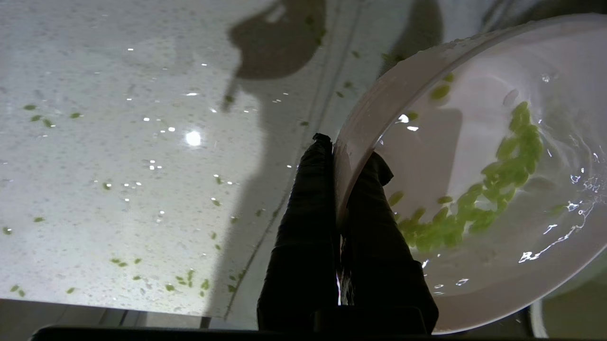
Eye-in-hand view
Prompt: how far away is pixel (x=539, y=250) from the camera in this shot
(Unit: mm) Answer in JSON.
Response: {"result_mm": 185}

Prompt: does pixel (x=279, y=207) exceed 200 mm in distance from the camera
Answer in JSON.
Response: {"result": true}

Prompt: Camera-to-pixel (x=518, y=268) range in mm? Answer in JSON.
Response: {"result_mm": 187}

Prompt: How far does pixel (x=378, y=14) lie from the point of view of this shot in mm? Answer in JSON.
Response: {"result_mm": 281}

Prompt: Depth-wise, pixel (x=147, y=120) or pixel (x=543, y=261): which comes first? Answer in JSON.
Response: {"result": "pixel (x=543, y=261)"}

